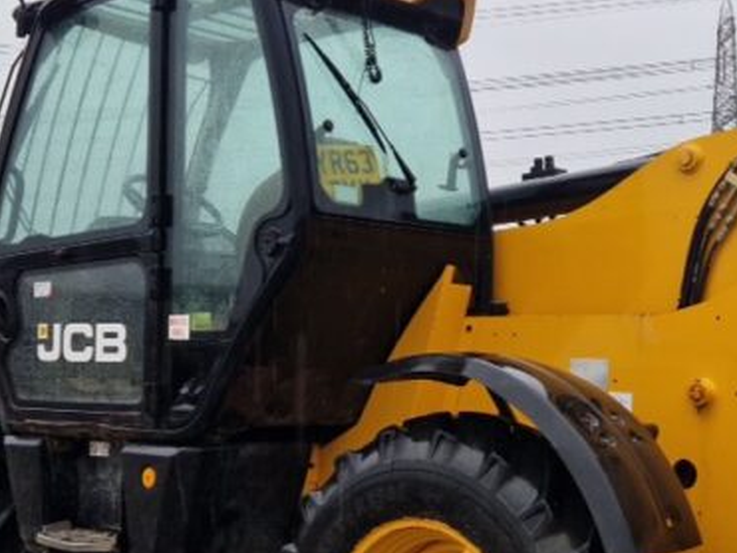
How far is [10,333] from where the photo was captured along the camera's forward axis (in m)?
5.12

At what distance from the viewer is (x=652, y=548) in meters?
3.46

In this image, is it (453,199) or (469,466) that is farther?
(453,199)

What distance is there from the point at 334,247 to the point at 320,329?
287 mm

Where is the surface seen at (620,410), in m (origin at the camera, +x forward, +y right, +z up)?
(3.79, 0.72, -0.38)

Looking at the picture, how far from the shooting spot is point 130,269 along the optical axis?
4673mm

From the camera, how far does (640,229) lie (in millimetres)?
4284

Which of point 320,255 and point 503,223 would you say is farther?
point 503,223

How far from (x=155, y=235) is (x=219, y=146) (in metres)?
0.37

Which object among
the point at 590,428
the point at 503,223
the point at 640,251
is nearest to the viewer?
the point at 590,428

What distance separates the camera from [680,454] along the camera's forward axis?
3.93 m

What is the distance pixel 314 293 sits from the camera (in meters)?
4.34

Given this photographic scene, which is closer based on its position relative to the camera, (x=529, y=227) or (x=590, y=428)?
(x=590, y=428)

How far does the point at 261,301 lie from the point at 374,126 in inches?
29.1

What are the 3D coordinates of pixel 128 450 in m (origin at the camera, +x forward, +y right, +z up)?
(4.52, -0.80, -0.58)

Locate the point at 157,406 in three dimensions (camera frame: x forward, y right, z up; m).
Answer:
(4.51, -0.70, -0.43)

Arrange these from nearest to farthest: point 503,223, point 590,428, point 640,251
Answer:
point 590,428, point 640,251, point 503,223

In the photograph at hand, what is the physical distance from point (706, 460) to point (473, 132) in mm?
1680

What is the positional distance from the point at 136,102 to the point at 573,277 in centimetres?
165

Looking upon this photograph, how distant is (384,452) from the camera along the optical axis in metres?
3.91

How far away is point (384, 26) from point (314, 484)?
5.37 ft

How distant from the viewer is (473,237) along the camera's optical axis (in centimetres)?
480

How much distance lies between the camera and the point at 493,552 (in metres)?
3.64
